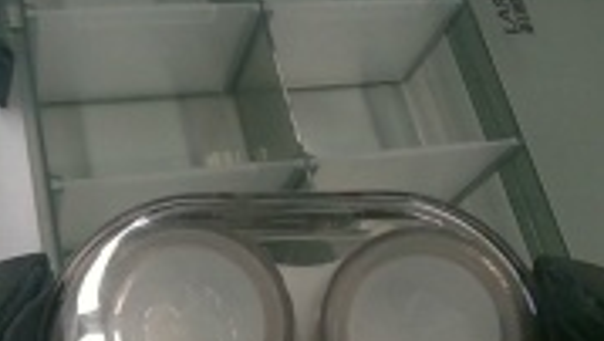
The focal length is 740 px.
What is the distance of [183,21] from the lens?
20.0cm

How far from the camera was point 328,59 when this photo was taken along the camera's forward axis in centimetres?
23.5

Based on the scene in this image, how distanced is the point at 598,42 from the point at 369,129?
0.101 m

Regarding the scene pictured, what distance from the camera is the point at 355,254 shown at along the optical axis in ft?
0.259

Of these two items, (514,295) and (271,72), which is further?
(271,72)

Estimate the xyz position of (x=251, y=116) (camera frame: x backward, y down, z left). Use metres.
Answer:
(-0.221, -0.016, 0.016)

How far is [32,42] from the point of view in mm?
180

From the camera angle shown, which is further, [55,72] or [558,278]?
[55,72]

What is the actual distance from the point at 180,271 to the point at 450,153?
137 millimetres

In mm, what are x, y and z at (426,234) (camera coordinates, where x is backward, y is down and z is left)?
(-81, 7, -13)

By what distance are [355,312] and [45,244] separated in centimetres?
10.3

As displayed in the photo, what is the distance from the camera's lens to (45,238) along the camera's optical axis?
15.9 centimetres

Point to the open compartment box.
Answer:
[528, 102]

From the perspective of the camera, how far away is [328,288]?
7.8cm

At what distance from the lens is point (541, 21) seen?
0.279 m

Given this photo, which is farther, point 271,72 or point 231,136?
point 231,136

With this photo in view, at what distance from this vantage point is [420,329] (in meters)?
0.077

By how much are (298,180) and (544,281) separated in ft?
0.349
